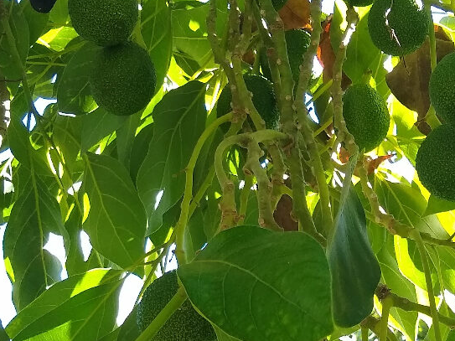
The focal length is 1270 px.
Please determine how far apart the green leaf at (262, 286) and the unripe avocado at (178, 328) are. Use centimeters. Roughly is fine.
21 cm

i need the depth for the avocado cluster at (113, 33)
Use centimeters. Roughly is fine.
116 cm

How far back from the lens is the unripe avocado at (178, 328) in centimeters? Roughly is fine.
97 cm

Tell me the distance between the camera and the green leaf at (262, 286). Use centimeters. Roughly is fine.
78 cm

